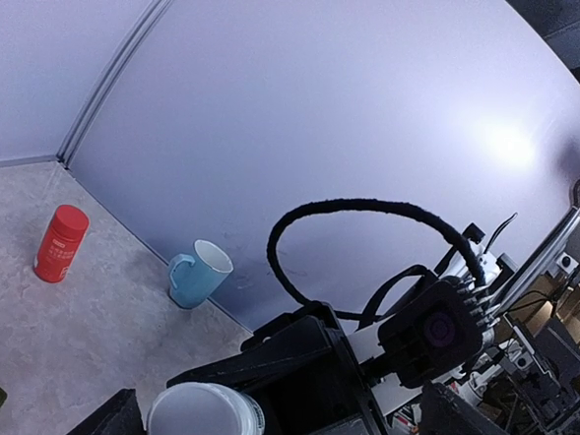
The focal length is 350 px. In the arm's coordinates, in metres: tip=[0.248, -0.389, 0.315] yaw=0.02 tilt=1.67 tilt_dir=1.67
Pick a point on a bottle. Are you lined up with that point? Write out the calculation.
Bottle: at (69, 225)
Spot straight below the gripper: (252, 432)
Error right in the picture ≈ -0.192 m
Error up in the picture ≈ 0.305 m
Picture right, in the arm's axes = (cos(yaw), sin(yaw)) = (cos(0.02), sin(0.02)) = (1.000, 0.020)
Picture up, in the arm's axes = (-sin(yaw), cos(yaw)) = (-0.020, 1.000)
Move = error right × picture right + error up × picture up = -0.192 × (1.000, 0.020) + 0.305 × (-0.020, 1.000) = (-0.198, 0.301) m
Goal = tip + move = (0.248, -0.389) + (-0.198, 0.301) = (0.050, -0.088) m
Distance to move = √((-0.198)² + 0.301²) = 0.360 m
Lined up (within 0.02 m)? 0.360 ≥ 0.02, so no
